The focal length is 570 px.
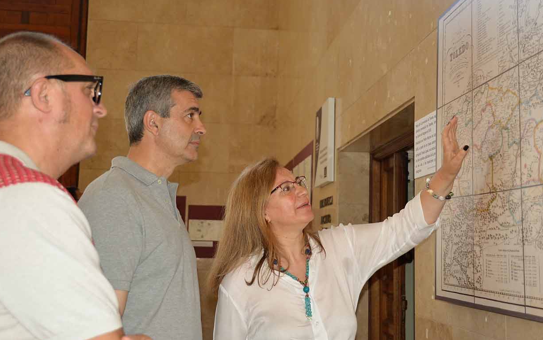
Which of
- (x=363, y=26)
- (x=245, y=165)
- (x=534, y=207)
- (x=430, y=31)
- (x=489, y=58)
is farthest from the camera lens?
(x=245, y=165)

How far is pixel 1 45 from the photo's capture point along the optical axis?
1116 mm

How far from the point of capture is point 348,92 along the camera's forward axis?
4220mm

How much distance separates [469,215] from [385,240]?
0.35 meters

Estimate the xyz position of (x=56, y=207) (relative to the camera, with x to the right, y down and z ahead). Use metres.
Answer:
(-0.34, 0.06, 0.90)

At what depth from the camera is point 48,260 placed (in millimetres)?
864

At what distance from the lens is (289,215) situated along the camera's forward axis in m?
2.41

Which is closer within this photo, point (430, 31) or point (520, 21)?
point (520, 21)

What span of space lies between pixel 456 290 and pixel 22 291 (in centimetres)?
189

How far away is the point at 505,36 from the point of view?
204 centimetres

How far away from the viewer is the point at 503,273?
1973mm

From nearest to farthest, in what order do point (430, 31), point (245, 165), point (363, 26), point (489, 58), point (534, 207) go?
point (534, 207) < point (489, 58) < point (430, 31) < point (363, 26) < point (245, 165)

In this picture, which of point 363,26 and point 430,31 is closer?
point 430,31

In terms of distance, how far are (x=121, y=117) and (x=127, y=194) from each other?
18.2ft

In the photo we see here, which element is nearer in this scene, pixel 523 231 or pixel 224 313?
pixel 523 231

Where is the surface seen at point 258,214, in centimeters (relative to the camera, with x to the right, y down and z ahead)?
(-5, 19, 247)

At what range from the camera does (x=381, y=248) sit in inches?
90.9

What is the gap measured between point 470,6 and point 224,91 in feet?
16.7

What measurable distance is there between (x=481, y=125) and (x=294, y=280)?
94 cm

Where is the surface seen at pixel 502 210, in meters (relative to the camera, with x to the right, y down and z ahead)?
(0.81, 0.14, 2.01)

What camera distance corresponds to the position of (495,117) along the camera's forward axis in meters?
2.09

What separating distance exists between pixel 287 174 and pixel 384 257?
565 millimetres

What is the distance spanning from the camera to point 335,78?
462 cm
